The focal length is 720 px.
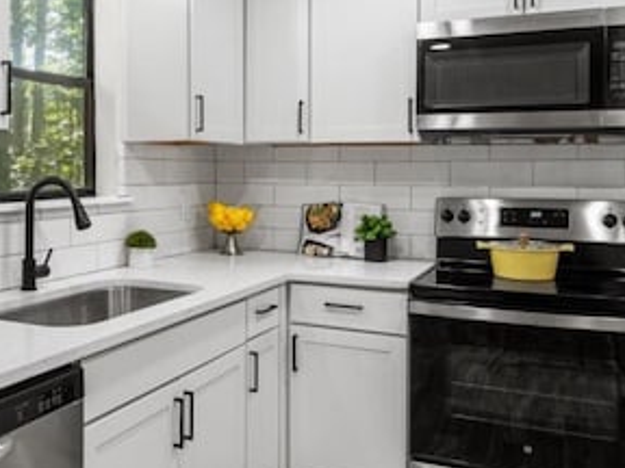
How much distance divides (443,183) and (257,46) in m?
1.02

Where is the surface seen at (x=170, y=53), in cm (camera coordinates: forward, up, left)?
(280, 73, 57)

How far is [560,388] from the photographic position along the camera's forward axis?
2465 mm

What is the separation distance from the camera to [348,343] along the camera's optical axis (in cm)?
275

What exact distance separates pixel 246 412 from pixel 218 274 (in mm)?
523

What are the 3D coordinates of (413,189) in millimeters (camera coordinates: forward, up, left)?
(3299, 204, -434)

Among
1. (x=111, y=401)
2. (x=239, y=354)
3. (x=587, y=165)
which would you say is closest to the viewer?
(x=111, y=401)

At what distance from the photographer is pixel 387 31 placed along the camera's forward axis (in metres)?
2.97

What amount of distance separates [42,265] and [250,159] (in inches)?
56.7

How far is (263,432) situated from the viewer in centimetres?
266

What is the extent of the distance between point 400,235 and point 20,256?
1.69m

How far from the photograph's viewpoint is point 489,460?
256cm

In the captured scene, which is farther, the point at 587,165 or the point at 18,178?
the point at 587,165

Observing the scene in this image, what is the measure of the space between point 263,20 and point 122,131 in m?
0.83

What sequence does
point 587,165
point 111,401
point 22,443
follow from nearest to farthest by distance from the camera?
point 22,443
point 111,401
point 587,165

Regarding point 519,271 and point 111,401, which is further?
point 519,271

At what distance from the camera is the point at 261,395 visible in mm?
2636

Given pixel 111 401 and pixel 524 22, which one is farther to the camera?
pixel 524 22

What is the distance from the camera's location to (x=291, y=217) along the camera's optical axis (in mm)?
3503

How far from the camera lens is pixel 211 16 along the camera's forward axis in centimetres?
295

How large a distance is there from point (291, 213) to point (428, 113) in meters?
0.93

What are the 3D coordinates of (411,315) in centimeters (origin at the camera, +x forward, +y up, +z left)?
(260, -27, -33)

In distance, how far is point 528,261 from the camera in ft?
9.18
